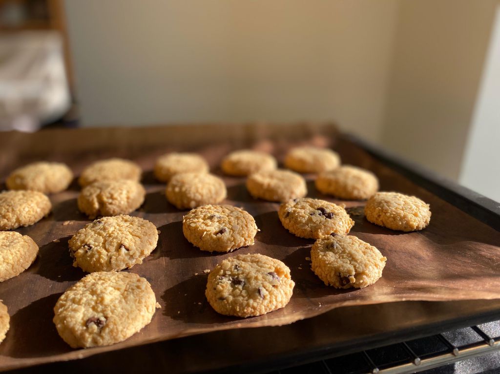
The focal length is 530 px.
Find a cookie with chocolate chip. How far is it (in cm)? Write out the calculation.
Pixel: (104, 309)
Opposite edges: (55, 325), (153, 292)
Apparent size = √((153 - 55)² + (325 - 292)²) = 103 px
True size ≈ 5.3 cm
Depth = focal length · true size / apparent size = 530 · 5.3 / 103 = 27.3 cm
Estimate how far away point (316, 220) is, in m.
0.349
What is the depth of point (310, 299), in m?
0.291
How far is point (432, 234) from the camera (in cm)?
35.1
